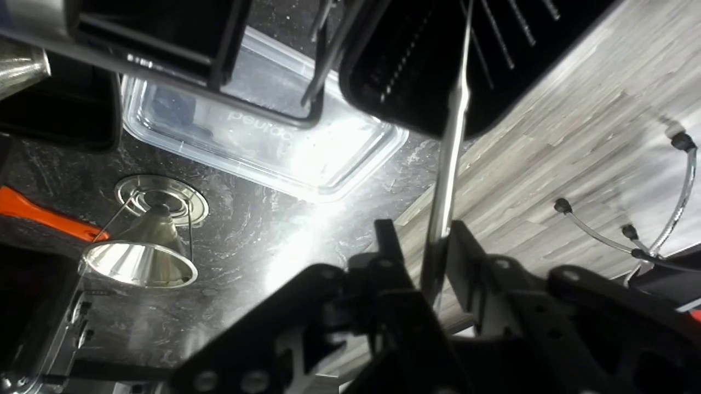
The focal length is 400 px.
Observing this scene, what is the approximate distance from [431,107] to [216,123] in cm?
26.1

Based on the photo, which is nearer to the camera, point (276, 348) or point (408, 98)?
point (276, 348)

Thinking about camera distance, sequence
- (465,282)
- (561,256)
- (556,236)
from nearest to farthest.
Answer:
(465,282), (556,236), (561,256)

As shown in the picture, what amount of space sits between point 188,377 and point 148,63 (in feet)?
0.31

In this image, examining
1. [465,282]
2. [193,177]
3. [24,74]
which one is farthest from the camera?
[193,177]

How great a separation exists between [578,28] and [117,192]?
463mm

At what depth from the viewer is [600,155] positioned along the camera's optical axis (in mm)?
1701

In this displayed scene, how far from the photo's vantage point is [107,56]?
0.11m

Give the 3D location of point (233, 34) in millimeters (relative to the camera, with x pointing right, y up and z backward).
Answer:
(-44, 62, -151)

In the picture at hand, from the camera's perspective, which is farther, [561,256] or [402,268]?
[561,256]

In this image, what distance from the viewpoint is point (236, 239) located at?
53.0 cm

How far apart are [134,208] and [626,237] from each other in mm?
2474

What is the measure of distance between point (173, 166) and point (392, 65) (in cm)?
33.2

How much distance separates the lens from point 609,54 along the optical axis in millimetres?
1298

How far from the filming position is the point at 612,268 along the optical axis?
2572 millimetres

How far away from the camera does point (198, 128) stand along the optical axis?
36.2cm

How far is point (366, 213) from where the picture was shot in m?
0.48

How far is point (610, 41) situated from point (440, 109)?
4.699 feet

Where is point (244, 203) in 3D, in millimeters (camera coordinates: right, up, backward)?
(-121, -5, -462)

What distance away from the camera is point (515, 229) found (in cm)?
222.0

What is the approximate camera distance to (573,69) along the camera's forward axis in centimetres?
134.0

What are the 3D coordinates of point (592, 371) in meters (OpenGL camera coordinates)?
(0.045, -0.032, -0.075)

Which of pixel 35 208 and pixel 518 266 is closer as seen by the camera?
pixel 518 266
